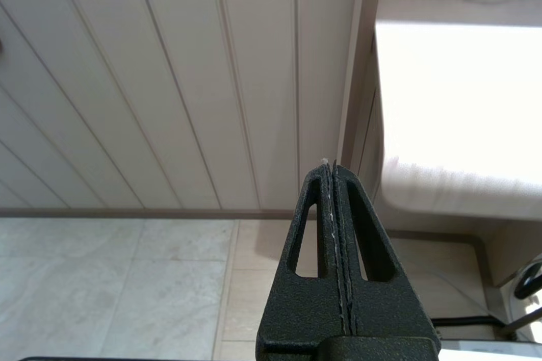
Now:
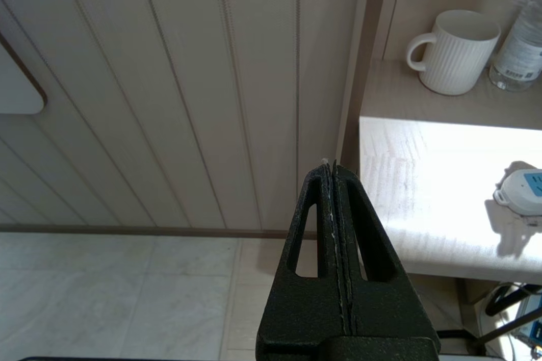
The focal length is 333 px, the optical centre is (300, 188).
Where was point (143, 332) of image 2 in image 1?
[128, 323]
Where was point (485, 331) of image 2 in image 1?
[514, 316]
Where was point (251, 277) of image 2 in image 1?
[248, 261]
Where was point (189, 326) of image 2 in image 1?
[180, 316]
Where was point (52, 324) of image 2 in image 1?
[27, 315]
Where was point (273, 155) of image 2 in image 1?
[270, 110]
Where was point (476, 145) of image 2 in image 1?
[533, 48]
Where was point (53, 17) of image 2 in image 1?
out of view
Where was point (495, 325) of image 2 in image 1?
[525, 310]
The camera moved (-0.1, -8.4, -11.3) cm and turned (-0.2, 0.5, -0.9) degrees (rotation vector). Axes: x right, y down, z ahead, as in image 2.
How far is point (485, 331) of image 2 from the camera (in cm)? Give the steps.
Match in image 1: (514, 316)
Lens distortion: small
Without the rotation = (514, 316) rotated by (0.2, -0.5, 0.9) degrees = (508, 317)
Disparity in x = 508 − 485 = 23 px
Pixels from centre = 508 − 300 = 208 px
Depth = (focal length × move right − pixels from centre × move ahead) / disparity = (333 × (-0.1) − 208 × (-11.3)) / 23 = (-33.3 − (-2350.4)) / 23 = 2317.1 / 23 = 100.7 cm
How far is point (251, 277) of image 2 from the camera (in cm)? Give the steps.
Match in image 1: (248, 261)
Lens distortion: small
Without the rotation = (248, 261) rotated by (0.2, -0.5, 0.9) degrees = (244, 259)
Disparity in y = 259 − 277 = -18 px
Pixels from centre = 259 − 188 = 71 px
Depth = (focal length × move down − pixels from centre × move ahead) / disparity = (333 × (-8.4) − 71 × (-11.3)) / (-18) = (-2797.2 − (-802.3)) / (-18) = -1994.9 / (-18) = 110.8 cm
